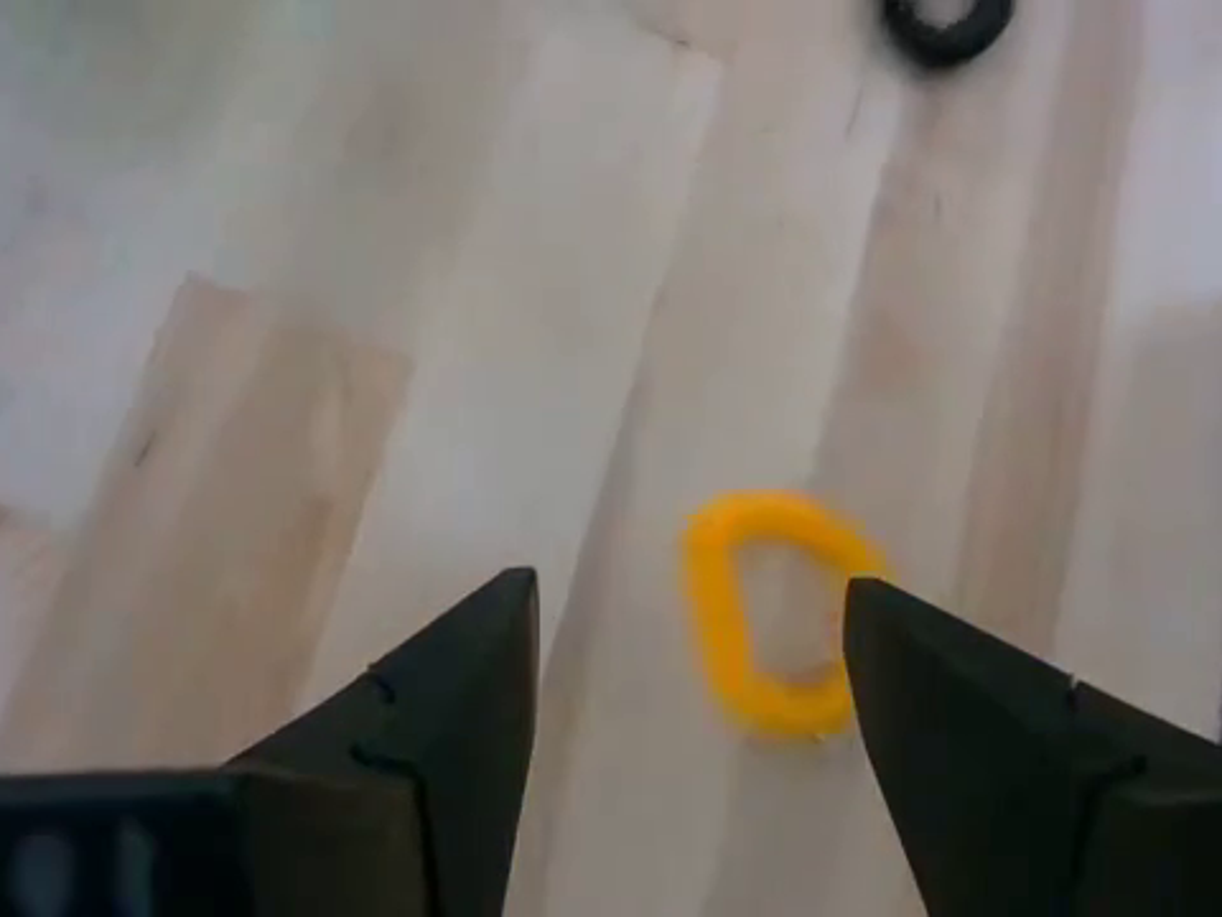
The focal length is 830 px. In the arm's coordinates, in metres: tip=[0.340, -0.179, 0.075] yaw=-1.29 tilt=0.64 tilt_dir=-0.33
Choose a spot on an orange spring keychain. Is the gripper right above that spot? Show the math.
Orange spring keychain: pixel (754, 612)
Where the gripper would land: (558, 608)
Gap right in the image: about 0.044 m
Gap up in the image: about -0.001 m
Image right, in the arm's axes = (cos(yaw), sin(yaw)) = (cos(-1.29), sin(-1.29)) = (0.277, -0.961)
Image up, in the arm's axes = (-sin(yaw), cos(yaw)) = (0.961, 0.277)
Move = gap right * image right + gap up * image up = 0.044 * (0.277, -0.961) + (-0.001) * (0.961, 0.277) = (0.011, -0.043) m
New position = tip + move = (0.340, -0.179) + (0.011, -0.043) = (0.351, -0.222) m
Length of the move = sqrt(0.011^2 + (-0.043)^2) = 0.044 m
Lined up (within 0.02 m)? 0.044 >= 0.02, so no
